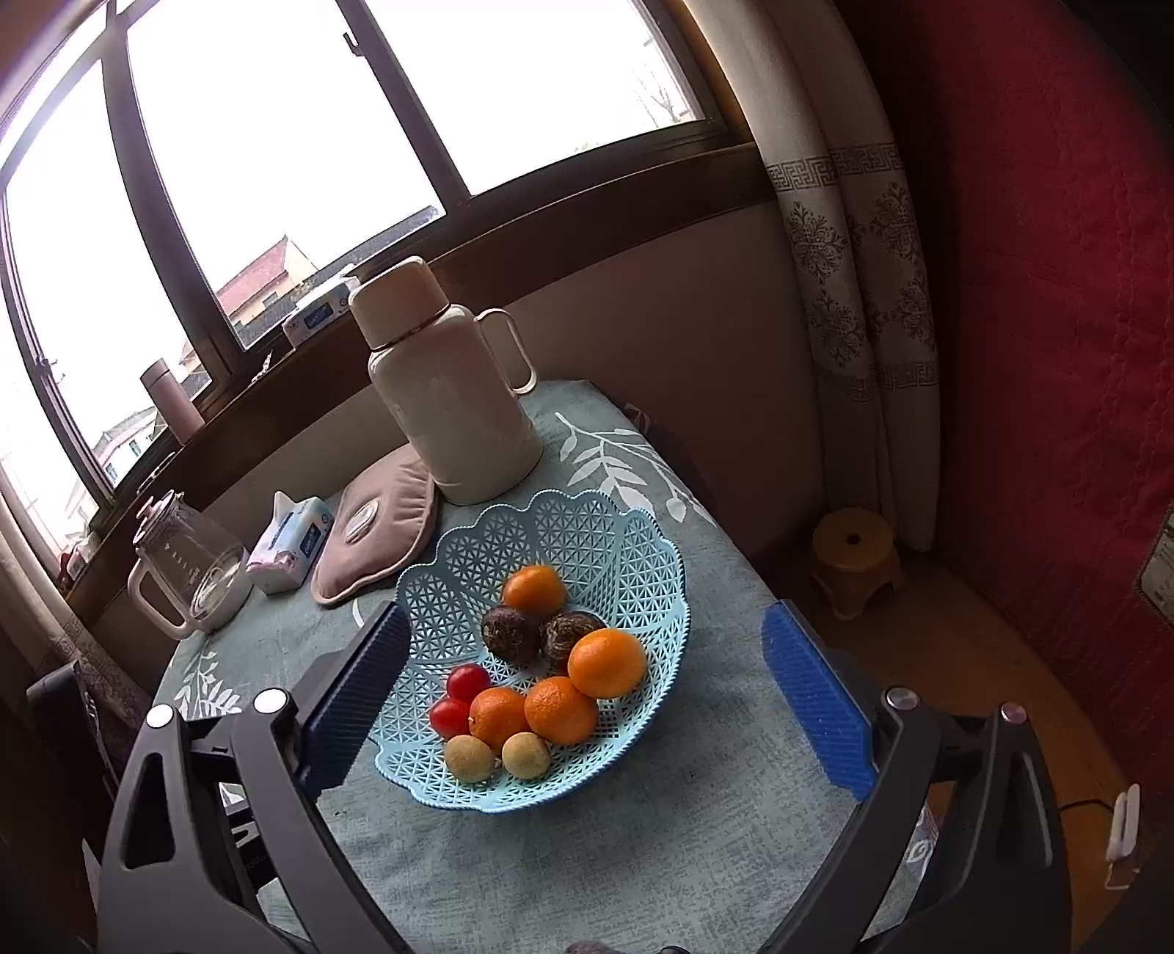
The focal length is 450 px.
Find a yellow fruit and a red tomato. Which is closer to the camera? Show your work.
Yellow fruit: pixel (605, 667), depth ≈ 21.1 cm
Red tomato: pixel (467, 680), depth ≈ 25.6 cm
Comparison: 21.1 < 25.6
Closer: yellow fruit
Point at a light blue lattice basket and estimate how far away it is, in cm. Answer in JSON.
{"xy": [617, 564], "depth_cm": 29.0}
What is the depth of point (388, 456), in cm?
53.2
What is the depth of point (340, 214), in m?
0.62
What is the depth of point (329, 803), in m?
0.23
